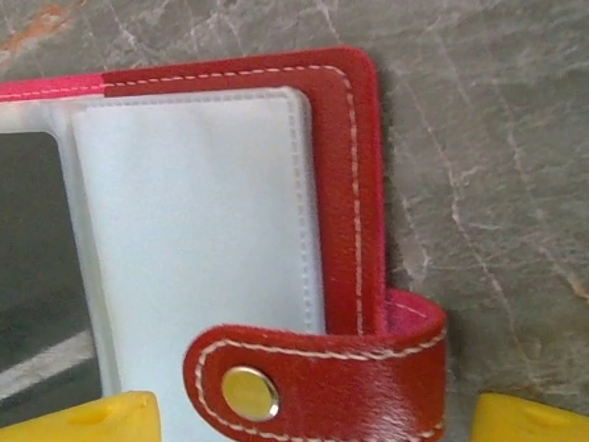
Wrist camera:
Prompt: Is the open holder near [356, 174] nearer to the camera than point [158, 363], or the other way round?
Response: the open holder near [356, 174]

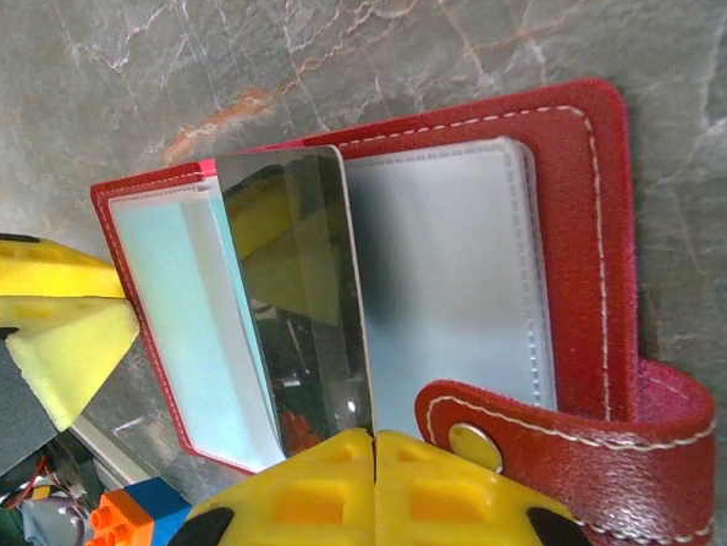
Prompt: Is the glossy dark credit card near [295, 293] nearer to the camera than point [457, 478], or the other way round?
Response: point [457, 478]

